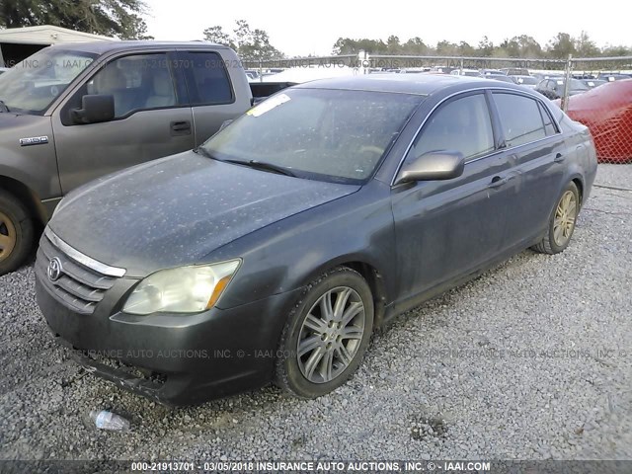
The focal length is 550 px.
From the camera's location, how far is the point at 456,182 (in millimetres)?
3514

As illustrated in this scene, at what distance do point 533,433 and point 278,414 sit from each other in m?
1.27

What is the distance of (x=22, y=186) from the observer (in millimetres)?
4461

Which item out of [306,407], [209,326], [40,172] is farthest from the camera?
[40,172]

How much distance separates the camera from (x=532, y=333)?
367 cm

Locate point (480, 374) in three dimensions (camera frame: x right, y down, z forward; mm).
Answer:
(960, 804, 3182)

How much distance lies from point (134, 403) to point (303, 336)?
0.96 m

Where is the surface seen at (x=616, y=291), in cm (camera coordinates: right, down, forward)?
(240, 44, 435)

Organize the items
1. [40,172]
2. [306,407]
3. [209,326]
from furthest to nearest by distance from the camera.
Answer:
1. [40,172]
2. [306,407]
3. [209,326]

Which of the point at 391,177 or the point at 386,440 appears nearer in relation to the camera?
the point at 386,440

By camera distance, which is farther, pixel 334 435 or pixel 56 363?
pixel 56 363

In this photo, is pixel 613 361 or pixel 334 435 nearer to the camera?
pixel 334 435

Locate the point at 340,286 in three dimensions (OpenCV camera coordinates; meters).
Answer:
(0.13, 0.26, 2.84)

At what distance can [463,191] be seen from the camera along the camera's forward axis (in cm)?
355

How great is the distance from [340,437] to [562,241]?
11.2 ft

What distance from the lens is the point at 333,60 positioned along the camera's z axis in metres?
13.8

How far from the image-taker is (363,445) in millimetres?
2586

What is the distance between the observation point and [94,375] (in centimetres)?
280

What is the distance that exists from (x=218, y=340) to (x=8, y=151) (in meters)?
2.96

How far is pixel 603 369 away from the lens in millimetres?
3252

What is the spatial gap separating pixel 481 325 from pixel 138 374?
2309 millimetres

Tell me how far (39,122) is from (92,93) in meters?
0.57

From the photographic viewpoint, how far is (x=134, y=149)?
199 inches
